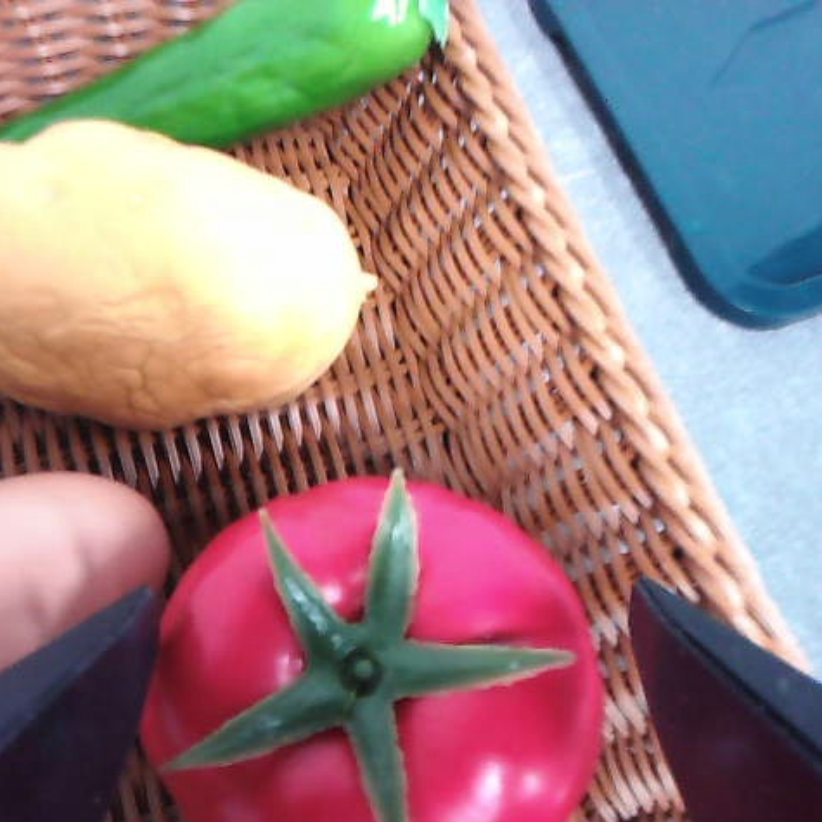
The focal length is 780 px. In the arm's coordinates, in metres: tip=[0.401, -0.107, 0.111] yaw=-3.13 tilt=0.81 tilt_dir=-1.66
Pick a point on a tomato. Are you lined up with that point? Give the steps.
Tomato: at (500, 753)
Going straight down, the gripper lands at: (401, 610)
Error right in the picture: about 0.016 m
Error up in the picture: about -0.020 m
Picture right, in the arm's axes = (cos(yaw), sin(yaw)) = (cos(-3.13), sin(-3.13)) = (-1.000, -0.012)
Picture up, in the arm's axes = (-sin(yaw), cos(yaw)) = (0.012, -1.000)
Move = error right * picture right + error up * picture up = 0.016 * (-1.000, -0.012) + (-0.020) * (0.012, -1.000) = (-0.016, 0.020) m
Goal = tip + move = (0.401, -0.107) + (-0.016, 0.020) = (0.385, -0.087) m
Distance to move = sqrt((-0.016)^2 + 0.020^2) = 0.026 m
Lined up (within 0.02 m)? 0.026 >= 0.02, so no
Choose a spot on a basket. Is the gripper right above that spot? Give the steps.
Basket: at (494, 372)
Going straight down, the gripper lands at: (401, 610)
Error right in the picture: about 0.028 m
Error up in the picture: about 0.070 m
Picture right, in the arm's axes = (cos(yaw), sin(yaw)) = (cos(-3.13), sin(-3.13)) = (-1.000, -0.012)
Picture up, in the arm's axes = (-sin(yaw), cos(yaw)) = (0.012, -1.000)
Move = error right * picture right + error up * picture up = 0.028 * (-1.000, -0.012) + 0.070 * (0.012, -1.000) = (-0.027, -0.070) m
Goal = tip + move = (0.401, -0.107) + (-0.027, -0.070) = (0.374, -0.177) m
Distance to move = sqrt((-0.027)^2 + (-0.070)^2) = 0.075 m
Lined up (within 0.02 m)? 0.075 >= 0.02, so no
